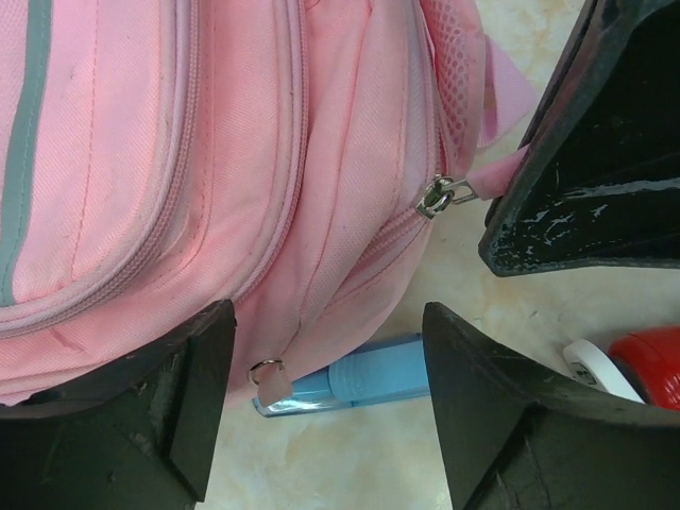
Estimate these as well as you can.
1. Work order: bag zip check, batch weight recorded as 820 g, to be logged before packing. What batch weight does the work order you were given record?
820 g
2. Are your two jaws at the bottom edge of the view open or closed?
They are open.
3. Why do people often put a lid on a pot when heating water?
A lid keeps the heat in, so the water boils sooner.
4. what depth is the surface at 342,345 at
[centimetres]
16.9 centimeters
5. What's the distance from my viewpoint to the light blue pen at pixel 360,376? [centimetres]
19.5 centimeters
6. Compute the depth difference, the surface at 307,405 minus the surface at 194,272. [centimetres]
6.0 centimeters
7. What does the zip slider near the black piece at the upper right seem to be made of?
It seems to be made of shiny metal.
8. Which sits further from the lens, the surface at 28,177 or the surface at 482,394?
the surface at 28,177
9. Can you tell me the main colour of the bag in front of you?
The bag is mainly pink.
